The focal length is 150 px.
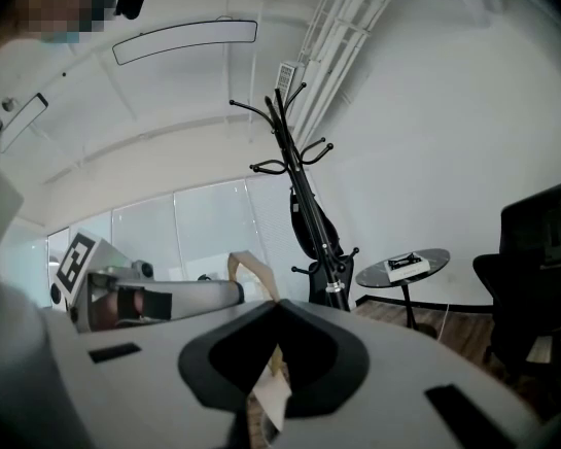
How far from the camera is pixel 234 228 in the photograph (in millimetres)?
2057

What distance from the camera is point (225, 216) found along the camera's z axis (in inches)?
81.42

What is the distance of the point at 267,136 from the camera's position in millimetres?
2530

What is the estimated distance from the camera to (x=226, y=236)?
6.591ft

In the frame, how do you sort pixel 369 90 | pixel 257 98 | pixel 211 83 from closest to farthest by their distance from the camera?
pixel 369 90, pixel 211 83, pixel 257 98

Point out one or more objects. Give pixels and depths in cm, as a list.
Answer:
- black folded umbrella [305, 219]: 47.4 cm

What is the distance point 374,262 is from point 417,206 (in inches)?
38.63

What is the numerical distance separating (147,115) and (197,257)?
237.9 cm

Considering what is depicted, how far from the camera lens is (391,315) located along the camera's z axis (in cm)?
151.3

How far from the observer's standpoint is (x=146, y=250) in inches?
67.65

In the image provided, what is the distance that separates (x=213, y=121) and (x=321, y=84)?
1.85 m

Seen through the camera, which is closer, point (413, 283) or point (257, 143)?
point (413, 283)

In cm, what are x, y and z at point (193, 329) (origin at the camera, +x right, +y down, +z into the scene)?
(-4.1, 5.0, 6.0)

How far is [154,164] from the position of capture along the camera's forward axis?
6.557 ft

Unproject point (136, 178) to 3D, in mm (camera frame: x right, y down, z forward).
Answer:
(-2300, -731, 1880)

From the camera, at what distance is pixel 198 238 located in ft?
6.30

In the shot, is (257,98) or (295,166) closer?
(295,166)

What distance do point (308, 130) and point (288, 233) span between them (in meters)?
1.61
